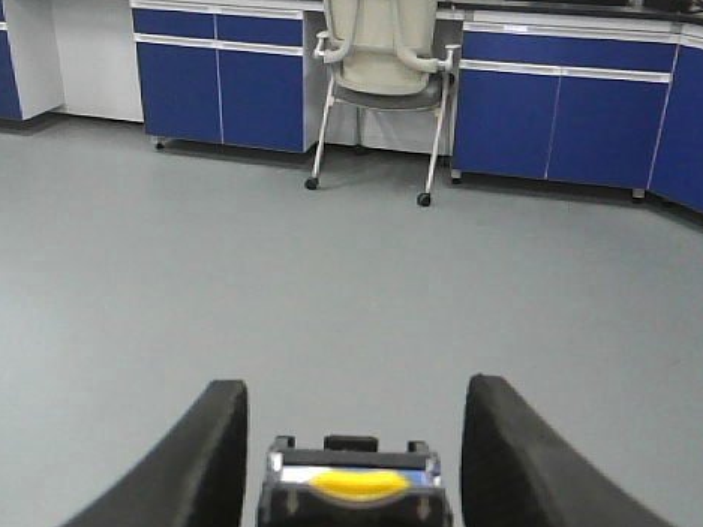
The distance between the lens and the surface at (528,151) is 299.7 centimetres.
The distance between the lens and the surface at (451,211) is 288.4 centimetres.
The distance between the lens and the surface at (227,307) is 217.6 centimetres.
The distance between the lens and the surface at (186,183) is 310.0 centimetres.
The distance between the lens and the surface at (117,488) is 8.3 centimetres.
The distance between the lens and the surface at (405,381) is 187.2 centimetres.
